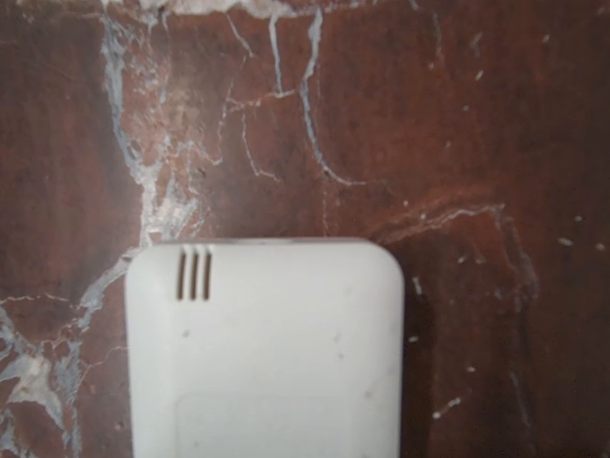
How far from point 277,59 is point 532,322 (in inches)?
3.54

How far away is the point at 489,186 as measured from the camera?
0.319 ft

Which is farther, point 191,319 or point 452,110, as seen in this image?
point 452,110

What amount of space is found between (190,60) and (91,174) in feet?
0.137

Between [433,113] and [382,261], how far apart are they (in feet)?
0.151

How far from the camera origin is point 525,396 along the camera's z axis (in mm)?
96

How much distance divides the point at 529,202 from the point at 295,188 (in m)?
0.057

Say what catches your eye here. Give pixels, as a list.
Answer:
- remote (261, 406)

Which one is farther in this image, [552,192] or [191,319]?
[552,192]

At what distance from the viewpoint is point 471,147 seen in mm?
98

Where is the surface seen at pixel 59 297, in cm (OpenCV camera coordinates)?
(-7.5, 1.9, 10.1)

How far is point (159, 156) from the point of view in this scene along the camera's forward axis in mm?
101

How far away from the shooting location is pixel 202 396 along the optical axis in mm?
64

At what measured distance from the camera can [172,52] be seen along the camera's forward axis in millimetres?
102

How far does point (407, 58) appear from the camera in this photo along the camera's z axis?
0.325 ft

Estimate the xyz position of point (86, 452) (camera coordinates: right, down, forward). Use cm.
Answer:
(-6.7, 6.4, 9.9)

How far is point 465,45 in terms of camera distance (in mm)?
99
